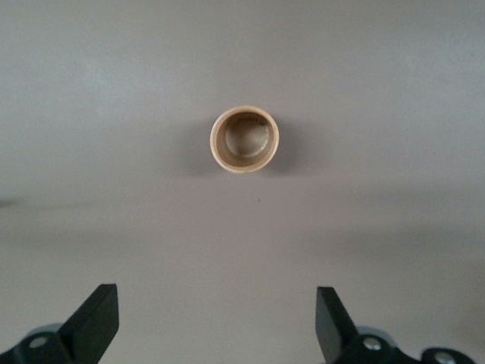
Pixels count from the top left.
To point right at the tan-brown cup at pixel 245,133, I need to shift 1.8 cm to the right and 7.4 cm up.
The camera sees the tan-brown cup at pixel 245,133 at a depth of 51.5 cm.
